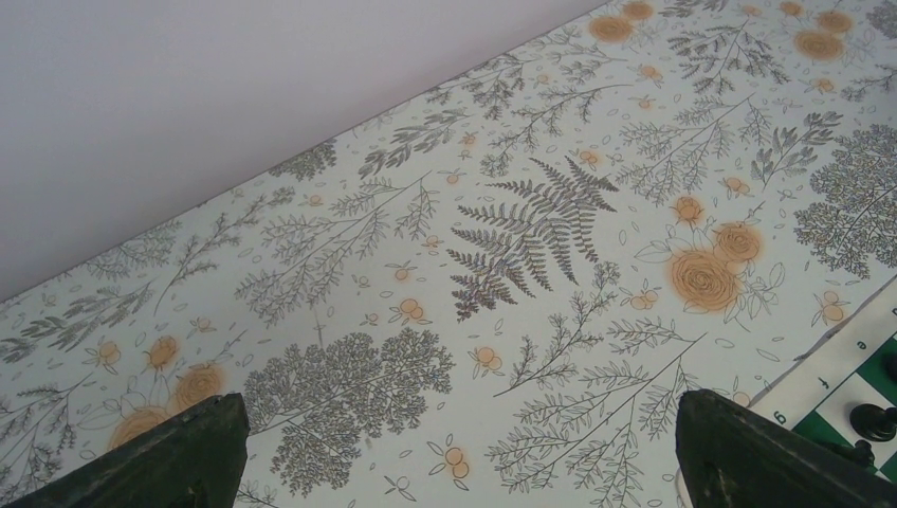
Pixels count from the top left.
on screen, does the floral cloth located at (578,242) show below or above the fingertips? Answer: above
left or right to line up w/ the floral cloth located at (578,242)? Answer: right
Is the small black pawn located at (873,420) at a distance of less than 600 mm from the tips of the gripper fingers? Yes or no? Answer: yes
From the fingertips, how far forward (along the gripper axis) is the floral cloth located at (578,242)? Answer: 222 mm
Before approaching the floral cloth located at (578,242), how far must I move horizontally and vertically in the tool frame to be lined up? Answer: 84 mm right, then 57 mm down
